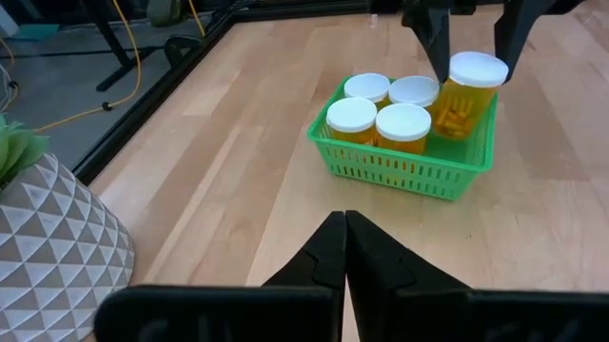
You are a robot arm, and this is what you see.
Operator: From this vantage point, how far off is the surface at column 439, row 63 in millimeters? Number only.
Robot: 264
Operator: Which lies at the greater depth: the surface at column 69, row 215 or the surface at column 175, row 215?
Robot: surface at column 175, row 215
Operator: Tell me the distance from the viewpoint to the surface at column 122, row 164. Use millimeters. Number only.
Robot: 382
Operator: How far away from the viewer does the surface at column 52, row 328 sit in millimeters? Number only.
Robot: 204
